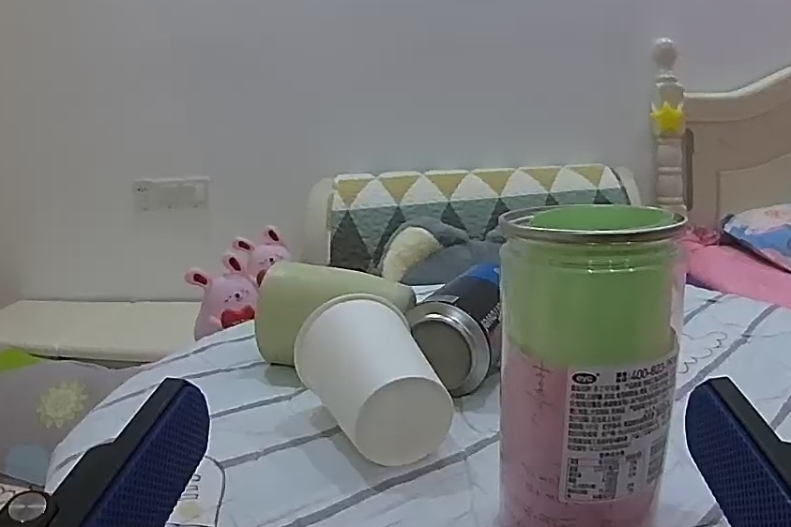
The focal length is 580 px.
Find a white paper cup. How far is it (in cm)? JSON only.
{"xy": [359, 357], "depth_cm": 28.3}
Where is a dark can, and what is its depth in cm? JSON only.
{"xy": [458, 332], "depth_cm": 34.7}
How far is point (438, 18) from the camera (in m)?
1.354
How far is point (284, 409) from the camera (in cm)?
33.4
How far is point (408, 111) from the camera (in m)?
1.390
